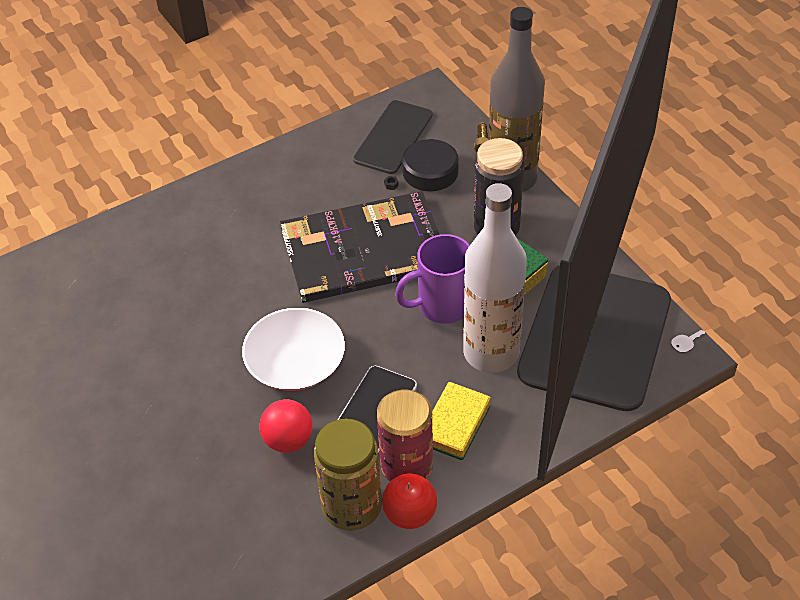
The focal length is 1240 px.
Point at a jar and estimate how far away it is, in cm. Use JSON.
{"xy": [501, 169], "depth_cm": 168.2}
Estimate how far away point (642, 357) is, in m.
1.646
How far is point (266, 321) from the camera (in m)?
1.677
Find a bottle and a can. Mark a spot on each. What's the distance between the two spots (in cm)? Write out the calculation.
Bottle: at (494, 288), depth ~ 151.6 cm
Can: at (430, 165), depth ~ 185.4 cm
Gap in the image plane ~ 19.9 cm
Depth gap = 185.4 - 151.6 = 33.8 cm
Straight-line distance = sqrt(gap in the image plane**2 + depth gap**2) = sqrt(19.9**2 + 33.8**2) = 39.2 cm
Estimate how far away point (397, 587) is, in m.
2.359
